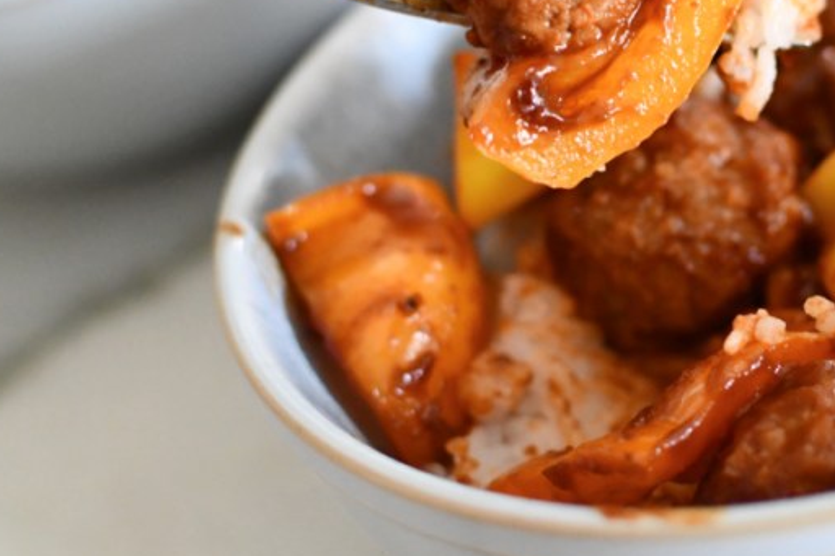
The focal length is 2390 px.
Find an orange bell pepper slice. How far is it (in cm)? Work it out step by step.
Pixel: (390, 299)
Endpoints: (349, 181), (442, 455)
Size in the image = √((442 - 349)² + (455 - 181)²) = 289 px
Actual size ≈ 4.0 cm
Depth = focal length · actual size / size in the image = 2390 · 4.0 / 289 = 33.1 cm
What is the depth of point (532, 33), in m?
0.299
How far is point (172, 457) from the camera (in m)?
0.364
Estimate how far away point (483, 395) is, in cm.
32.5
